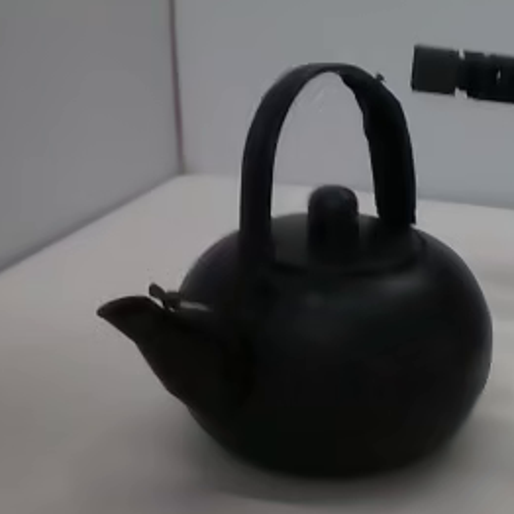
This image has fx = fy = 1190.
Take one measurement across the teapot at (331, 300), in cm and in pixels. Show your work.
True size ≈ 13.5 cm
Edge pixels: (221, 444), (415, 193)
Apparent size = √((415 - 221)² + (444 - 193)²) = 317 px
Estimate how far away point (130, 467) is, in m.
0.49
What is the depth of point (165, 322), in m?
0.42
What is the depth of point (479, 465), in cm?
50.3
